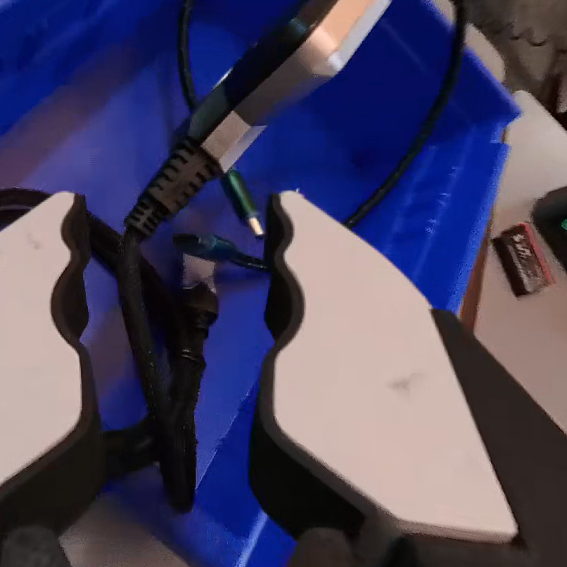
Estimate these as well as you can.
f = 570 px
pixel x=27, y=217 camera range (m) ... 0.11
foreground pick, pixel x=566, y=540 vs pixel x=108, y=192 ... pixel x=566, y=540
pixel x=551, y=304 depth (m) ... 0.54
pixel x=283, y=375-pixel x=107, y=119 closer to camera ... pixel x=283, y=375
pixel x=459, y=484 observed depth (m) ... 0.07
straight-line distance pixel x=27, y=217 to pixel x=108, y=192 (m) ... 0.18
